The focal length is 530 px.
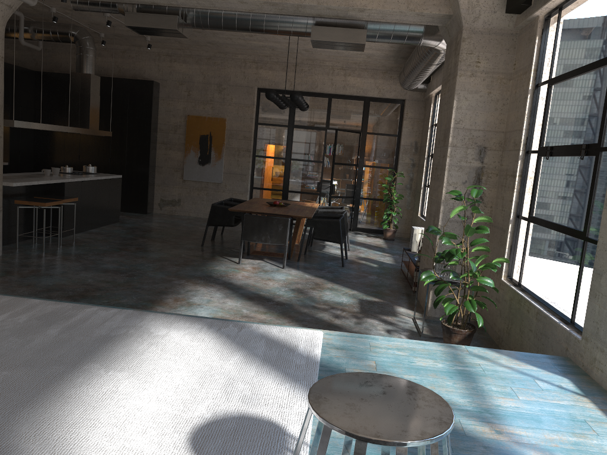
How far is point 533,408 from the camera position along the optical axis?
278 cm

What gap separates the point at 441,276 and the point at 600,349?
2.03 metres

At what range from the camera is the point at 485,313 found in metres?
5.65

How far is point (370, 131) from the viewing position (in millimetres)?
12143

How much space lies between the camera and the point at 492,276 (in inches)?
218

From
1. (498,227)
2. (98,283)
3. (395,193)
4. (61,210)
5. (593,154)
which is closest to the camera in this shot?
(593,154)

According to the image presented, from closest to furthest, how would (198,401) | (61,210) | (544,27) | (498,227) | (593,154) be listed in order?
(198,401) < (593,154) < (544,27) < (498,227) < (61,210)

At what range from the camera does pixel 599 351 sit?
3.23 meters

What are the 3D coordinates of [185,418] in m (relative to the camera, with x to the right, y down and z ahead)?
(-0.53, 0.85, 2.34)

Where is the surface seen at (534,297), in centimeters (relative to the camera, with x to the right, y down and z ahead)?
(196, 59, 445)

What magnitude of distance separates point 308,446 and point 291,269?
552 cm

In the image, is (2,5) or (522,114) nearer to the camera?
(522,114)

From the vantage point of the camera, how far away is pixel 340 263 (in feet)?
27.8

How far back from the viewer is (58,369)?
2705mm

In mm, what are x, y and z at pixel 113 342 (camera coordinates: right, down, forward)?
(-1140, 688, 3154)

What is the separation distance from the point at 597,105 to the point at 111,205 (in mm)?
8713

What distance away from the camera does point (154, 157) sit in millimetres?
12241

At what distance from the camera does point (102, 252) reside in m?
7.73

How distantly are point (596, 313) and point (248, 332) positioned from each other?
2230mm

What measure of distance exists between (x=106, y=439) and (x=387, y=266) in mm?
6826

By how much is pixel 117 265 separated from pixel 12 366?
4.41m

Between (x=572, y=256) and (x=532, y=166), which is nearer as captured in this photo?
(x=572, y=256)
